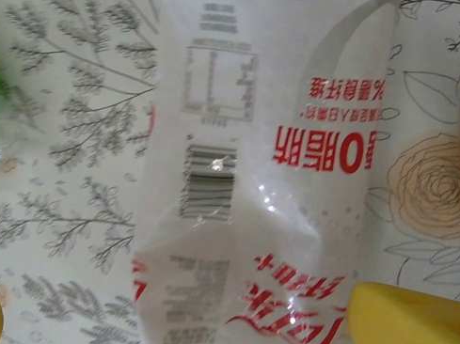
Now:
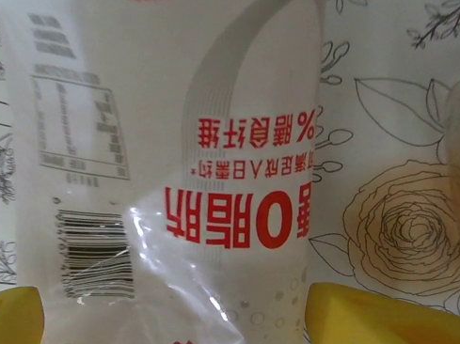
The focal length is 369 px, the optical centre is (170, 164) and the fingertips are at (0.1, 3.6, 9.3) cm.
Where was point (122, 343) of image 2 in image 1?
[215, 256]
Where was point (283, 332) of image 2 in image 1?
[347, 239]
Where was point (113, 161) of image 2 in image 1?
[242, 107]
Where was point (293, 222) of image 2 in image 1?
[363, 157]
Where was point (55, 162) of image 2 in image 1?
[195, 108]
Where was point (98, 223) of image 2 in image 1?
[218, 155]
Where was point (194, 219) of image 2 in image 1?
[296, 149]
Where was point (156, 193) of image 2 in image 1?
[270, 130]
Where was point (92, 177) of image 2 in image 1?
[223, 119]
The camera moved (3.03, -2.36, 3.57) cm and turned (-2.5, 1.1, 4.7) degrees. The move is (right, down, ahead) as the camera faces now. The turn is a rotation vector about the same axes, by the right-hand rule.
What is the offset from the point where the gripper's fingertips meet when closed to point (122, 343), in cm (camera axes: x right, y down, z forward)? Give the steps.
Match in image 1: (215, 256)
Lens distortion: small
Corrected for the turn = (215, 256) rotated by (2.5, -1.1, -4.7) degrees = (214, 235)
Disparity in y = 235 − 343 = -108 px
Pixels from centre = 235 − 164 = 71 px
Depth = (focal length × move down − pixels from centre × move ahead) ÷ disparity = (369 × (-2.36) − 71 × 3.57) ÷ (-108) = (-870.84 − 253.47) ÷ (-108) = -1124.31 ÷ (-108) = 10.4 cm
Right of the camera = (x − centre x) × depth ÷ focal length = (122 − 170) × 10.4 ÷ 369 = -1.4 cm
Down from the camera = (y − centre y) × depth ÷ focal length = (343 − 164) × 10.4 ÷ 369 = 5.0 cm
Offset = (right, down, depth) − fingertips = (-1.4, 5.0, 10.4) − (0.1, 3.6, 9.3) = (-1.5, 1.4, 1.1) cm
If I closed now, would that point be between the fingertips? no
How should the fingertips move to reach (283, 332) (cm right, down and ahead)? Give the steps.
Match in image 1: (347, 239)
Lens distortion: small
Corrected for the turn = (347, 239) rotated by (2.5, -1.1, -4.7) degrees = (342, 208)
Disparity in y = 208 − 332 = -124 px
Pixels from centre = 208 − 164 = 44 px
Depth = (focal length × move down − pixels from centre × move ahead) ÷ disparity = (369 × (-2.36) − 44 × 3.57) ÷ (-124) = (-870.84 − 157.08) ÷ (-124) = -1027.92 ÷ (-124) = 8.3 cm
Right of the camera = (x − centre x) × depth ÷ focal length = (283 − 170) × 8.3 ÷ 369 = 2.5 cm
Down from the camera = (y − centre y) × depth ÷ focal length = (332 − 164) × 8.3 ÷ 369 = 3.8 cm
Offset = (right, down, depth) − fingertips = (2.5, 3.8, 8.3) − (0.1, 3.6, 9.3) = (2.4, 0.2, -1.0) cm
If I closed now, would that point be between the fingertips? maybe
